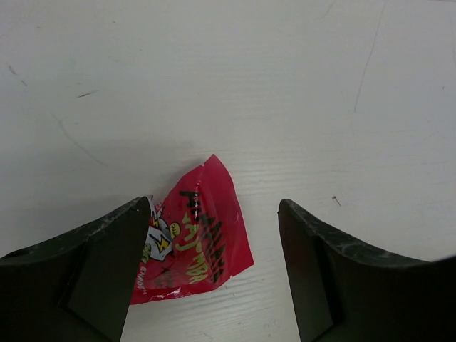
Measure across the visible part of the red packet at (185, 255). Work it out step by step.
Real size: about 6.5 cm
Edge pixels: (170, 192), (195, 294)
Size in the image = sqrt((195 - 170)^2 + (294 - 192)^2) = 105 px
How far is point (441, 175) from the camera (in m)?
0.245
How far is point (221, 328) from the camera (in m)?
0.195
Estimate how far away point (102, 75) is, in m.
0.184
